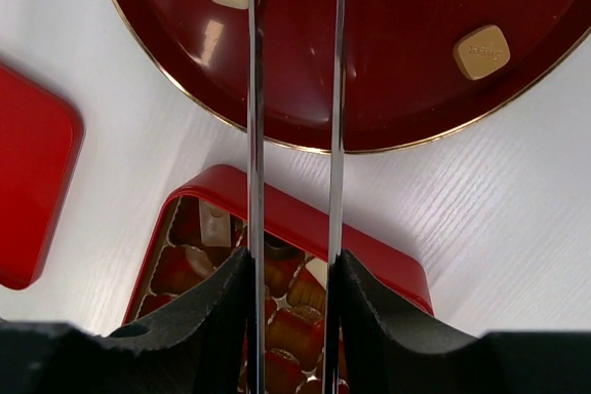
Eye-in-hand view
For someone behind the camera facing the same way, is the red lid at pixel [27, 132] on their right-hand side?
Answer:
No
Rotating the image by a full turn, which half holds the red lid, right or left?
Answer:
Left
